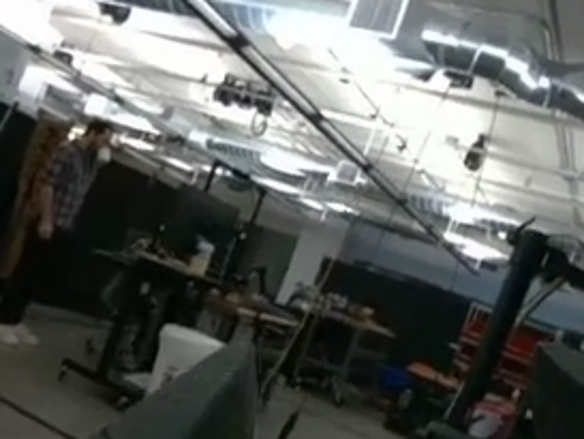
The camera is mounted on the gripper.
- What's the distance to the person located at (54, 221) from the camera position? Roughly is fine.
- Around 4.6 m.
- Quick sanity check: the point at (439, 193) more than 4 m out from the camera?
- Yes.
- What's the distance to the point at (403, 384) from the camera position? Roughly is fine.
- It's roughly 5.6 m from the lens.
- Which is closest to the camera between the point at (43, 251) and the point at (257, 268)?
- The point at (43, 251) is in front.
